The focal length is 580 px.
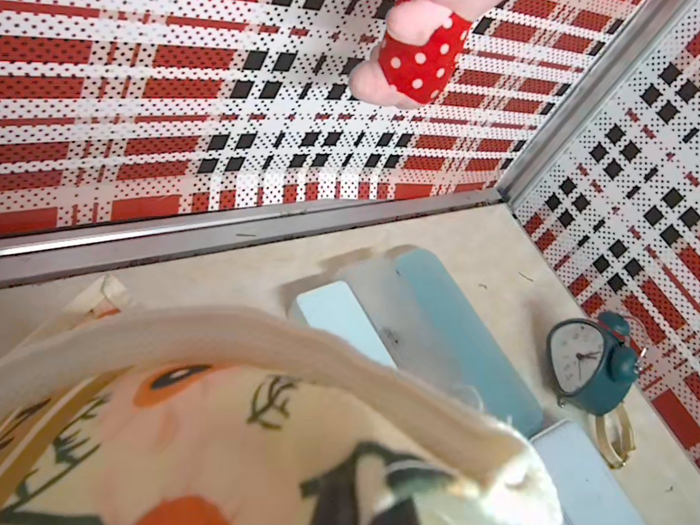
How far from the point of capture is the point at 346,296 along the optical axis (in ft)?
1.94

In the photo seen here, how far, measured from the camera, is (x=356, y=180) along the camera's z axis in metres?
0.73

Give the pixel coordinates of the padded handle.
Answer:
(238, 336)

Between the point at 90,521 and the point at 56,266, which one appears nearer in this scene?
the point at 90,521

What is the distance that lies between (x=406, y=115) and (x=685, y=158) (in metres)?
0.37

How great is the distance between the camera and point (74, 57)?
410mm

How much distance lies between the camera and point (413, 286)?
2.123 ft

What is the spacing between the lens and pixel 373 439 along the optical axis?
0.11 metres

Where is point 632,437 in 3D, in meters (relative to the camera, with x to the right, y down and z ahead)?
(0.313, 0.177, 0.675)

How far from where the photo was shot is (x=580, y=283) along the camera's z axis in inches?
34.48

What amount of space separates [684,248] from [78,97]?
71.9cm

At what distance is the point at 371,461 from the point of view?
0.331ft

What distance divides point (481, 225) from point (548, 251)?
0.16m

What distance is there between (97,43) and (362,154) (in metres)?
0.35

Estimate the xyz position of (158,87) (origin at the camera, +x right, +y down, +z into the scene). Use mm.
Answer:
(-156, -136, 471)

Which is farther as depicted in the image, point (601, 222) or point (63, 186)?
point (601, 222)

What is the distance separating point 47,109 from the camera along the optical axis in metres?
0.44

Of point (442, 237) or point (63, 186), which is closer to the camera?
point (63, 186)
